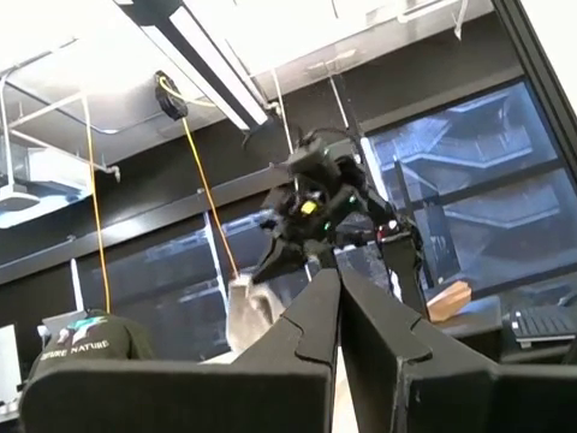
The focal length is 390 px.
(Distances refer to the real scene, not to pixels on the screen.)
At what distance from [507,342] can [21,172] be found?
11.099ft

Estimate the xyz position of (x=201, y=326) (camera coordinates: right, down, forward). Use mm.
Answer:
(-747, 944, 3326)

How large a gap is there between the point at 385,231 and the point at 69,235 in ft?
12.175

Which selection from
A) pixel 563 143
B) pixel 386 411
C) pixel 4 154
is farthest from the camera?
pixel 4 154

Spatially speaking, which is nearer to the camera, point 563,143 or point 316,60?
point 563,143

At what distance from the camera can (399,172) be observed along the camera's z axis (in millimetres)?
3246

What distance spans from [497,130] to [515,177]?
41.3 cm

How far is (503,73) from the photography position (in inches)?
124.52

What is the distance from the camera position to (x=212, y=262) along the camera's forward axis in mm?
3407

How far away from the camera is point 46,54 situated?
2496 millimetres

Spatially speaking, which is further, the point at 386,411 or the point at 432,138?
the point at 432,138

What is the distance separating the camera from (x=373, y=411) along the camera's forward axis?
73 mm

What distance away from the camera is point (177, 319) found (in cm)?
337.7

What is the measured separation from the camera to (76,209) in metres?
3.748

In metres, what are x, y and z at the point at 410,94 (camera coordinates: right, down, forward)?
(1.033, -1.032, 3.285)

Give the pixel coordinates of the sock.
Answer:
(253, 306)

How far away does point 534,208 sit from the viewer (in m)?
3.034

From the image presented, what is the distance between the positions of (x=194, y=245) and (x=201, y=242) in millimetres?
74
